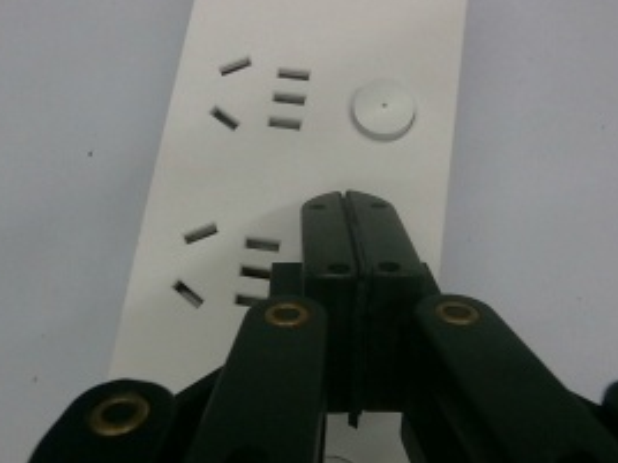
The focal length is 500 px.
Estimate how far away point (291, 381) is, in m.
0.062
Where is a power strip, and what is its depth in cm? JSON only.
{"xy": [317, 123], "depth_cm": 11.5}
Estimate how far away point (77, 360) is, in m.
0.138
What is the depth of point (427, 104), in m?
0.115
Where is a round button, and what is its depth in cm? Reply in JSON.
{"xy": [383, 109], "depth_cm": 11.4}
